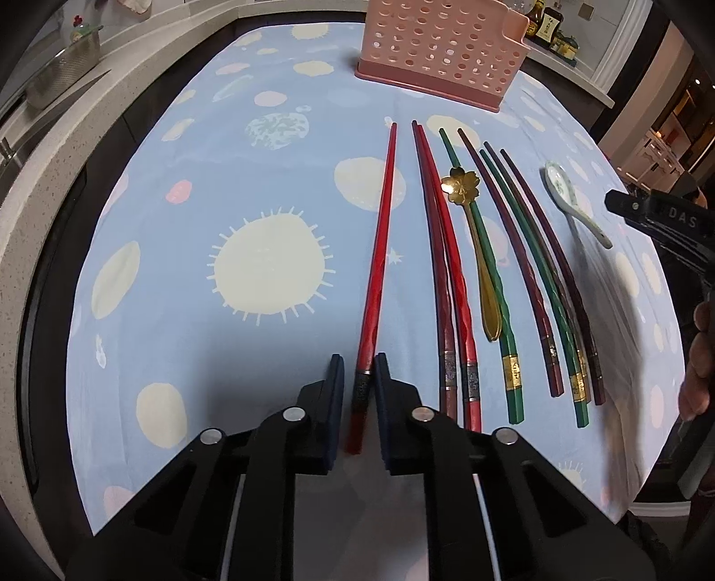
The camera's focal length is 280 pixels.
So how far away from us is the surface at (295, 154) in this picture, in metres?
0.176
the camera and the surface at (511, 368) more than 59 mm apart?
yes
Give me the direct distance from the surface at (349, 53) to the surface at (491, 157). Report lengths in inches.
9.9
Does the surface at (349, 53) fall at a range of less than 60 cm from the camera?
yes
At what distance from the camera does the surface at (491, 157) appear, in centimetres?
20.9
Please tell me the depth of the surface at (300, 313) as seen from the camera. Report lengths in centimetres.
13.4
